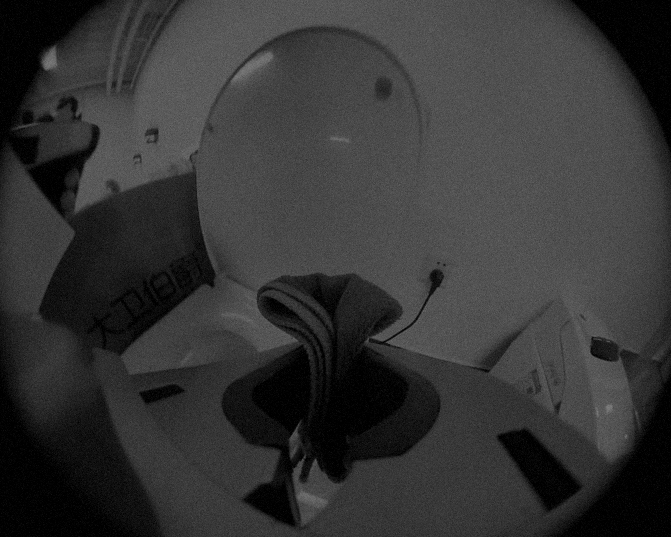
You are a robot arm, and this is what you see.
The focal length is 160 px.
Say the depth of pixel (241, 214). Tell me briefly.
Close to 22 cm.
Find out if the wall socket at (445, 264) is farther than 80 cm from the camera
no
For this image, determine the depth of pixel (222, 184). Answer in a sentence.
The depth is 21 cm.
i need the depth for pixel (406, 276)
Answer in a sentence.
Pixel (406, 276) sits about 40 cm away.
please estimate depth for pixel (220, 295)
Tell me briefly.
28 cm.
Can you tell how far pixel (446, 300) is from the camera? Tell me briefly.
About 39 cm from the camera.
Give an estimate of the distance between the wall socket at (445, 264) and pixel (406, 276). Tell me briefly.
About 10 cm apart.
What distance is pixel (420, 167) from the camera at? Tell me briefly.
About 27 cm from the camera.
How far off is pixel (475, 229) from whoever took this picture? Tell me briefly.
Roughly 28 cm.
